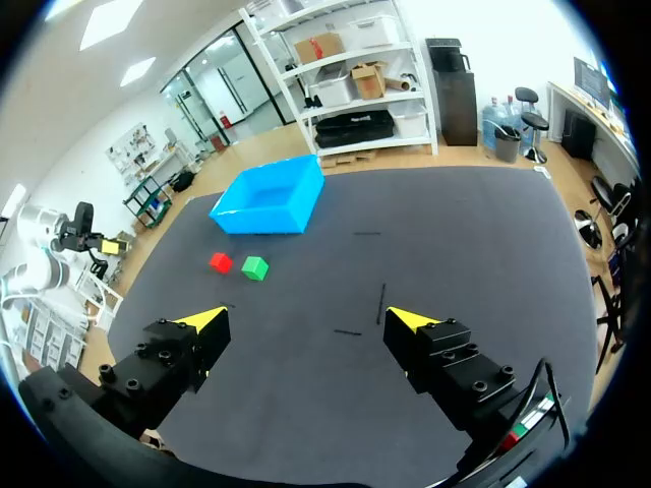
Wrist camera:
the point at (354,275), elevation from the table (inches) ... 0.0
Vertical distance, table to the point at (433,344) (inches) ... 6.8
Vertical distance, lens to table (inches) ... 10.4
